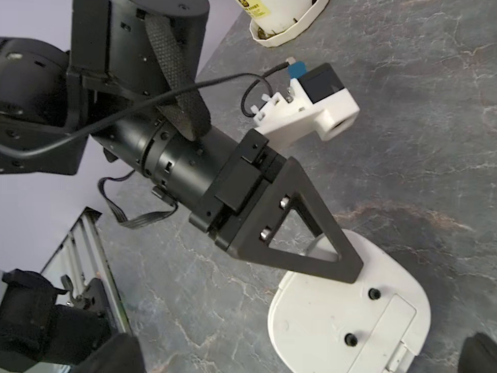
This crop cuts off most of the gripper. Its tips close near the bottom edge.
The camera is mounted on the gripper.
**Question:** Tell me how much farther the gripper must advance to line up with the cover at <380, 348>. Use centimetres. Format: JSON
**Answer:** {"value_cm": 8.0}

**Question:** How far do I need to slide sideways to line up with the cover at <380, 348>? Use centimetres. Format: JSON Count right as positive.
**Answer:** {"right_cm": 5.1}

